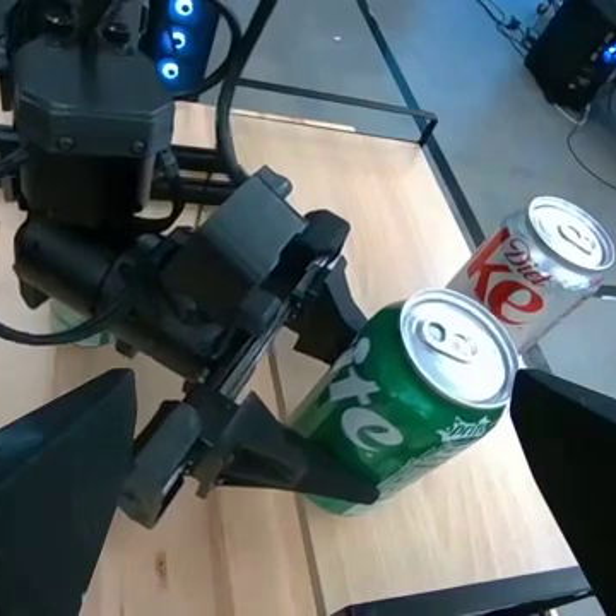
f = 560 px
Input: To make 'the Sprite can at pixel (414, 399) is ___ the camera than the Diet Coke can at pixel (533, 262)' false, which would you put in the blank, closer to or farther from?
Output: Farther from
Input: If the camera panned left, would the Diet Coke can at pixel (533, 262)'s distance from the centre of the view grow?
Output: Yes
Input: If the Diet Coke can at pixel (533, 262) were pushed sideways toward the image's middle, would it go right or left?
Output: Left
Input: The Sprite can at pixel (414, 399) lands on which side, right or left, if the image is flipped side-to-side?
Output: Left
